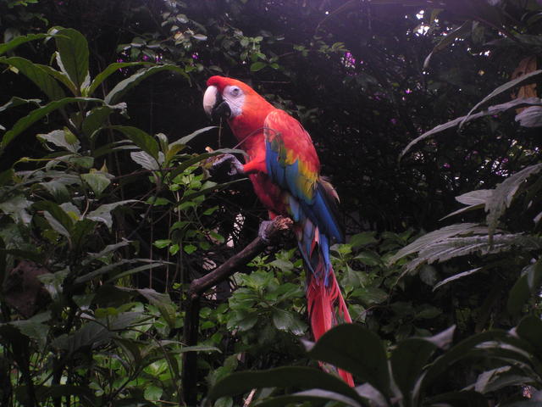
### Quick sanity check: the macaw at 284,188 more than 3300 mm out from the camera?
no

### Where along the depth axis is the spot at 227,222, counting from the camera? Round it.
234 cm or so.

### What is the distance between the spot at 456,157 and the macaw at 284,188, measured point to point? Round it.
roughly 64 cm

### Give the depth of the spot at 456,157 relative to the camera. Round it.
I'd say 217 cm.

